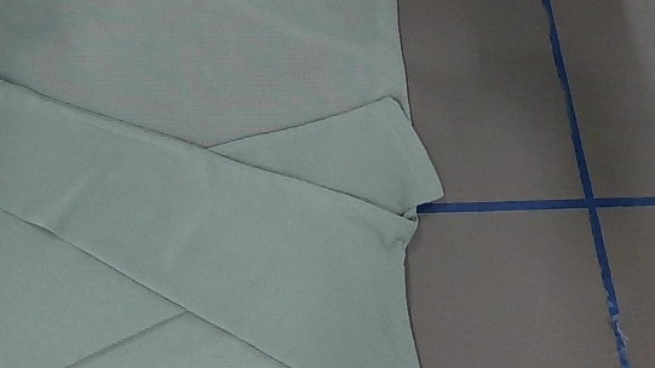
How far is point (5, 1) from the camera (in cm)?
92.6
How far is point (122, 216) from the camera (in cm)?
82.5
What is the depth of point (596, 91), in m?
0.92
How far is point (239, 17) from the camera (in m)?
0.93
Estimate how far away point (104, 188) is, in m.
0.83
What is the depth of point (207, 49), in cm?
91.4
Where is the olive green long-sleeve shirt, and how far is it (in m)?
(167, 190), 0.839 m
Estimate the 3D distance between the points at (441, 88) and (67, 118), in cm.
40.1
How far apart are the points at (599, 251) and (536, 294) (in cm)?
8.6
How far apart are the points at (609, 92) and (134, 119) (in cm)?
51.8
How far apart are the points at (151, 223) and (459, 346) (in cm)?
31.7
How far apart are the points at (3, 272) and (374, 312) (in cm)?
35.6
